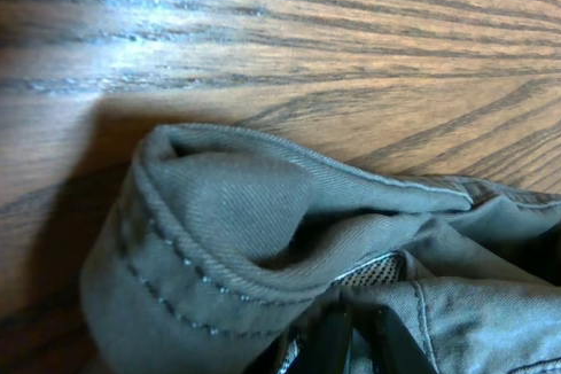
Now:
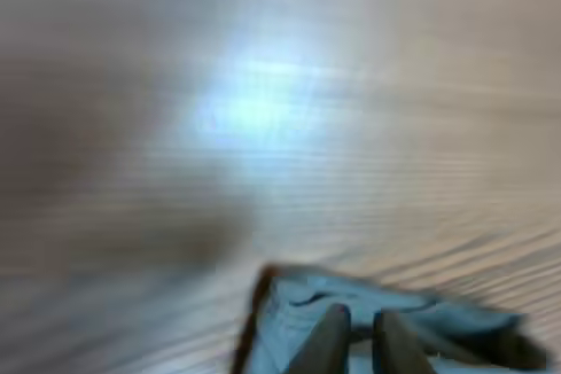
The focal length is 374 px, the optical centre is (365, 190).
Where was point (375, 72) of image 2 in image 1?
out of view
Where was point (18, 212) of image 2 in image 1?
out of view
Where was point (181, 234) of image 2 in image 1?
out of view
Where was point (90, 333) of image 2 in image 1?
out of view
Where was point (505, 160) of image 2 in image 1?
out of view
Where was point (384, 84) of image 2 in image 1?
out of view
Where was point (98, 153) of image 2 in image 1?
out of view
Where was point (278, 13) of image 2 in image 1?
out of view
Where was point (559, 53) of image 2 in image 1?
out of view
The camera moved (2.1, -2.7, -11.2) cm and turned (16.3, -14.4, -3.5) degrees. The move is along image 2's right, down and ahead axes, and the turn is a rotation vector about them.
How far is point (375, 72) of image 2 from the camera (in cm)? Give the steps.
In image 1: out of view, so can't triangulate
Depth ~ 17.6 cm
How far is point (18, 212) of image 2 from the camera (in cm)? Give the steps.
In image 1: out of view, so can't triangulate
Depth ~ 13.1 cm
